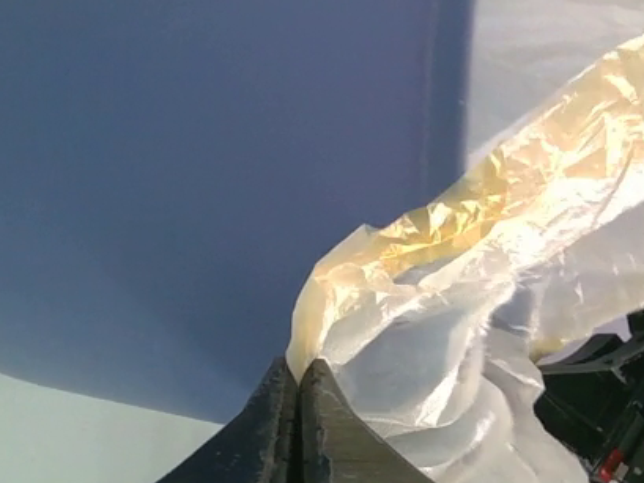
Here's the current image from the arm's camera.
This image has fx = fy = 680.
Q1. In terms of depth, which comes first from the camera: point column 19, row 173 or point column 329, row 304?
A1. point column 329, row 304

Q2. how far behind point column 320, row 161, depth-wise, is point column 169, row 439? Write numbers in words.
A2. thirty-five centimetres

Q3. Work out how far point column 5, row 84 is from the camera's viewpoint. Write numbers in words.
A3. twenty-four centimetres

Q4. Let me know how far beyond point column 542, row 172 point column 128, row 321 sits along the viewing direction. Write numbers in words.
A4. seven centimetres

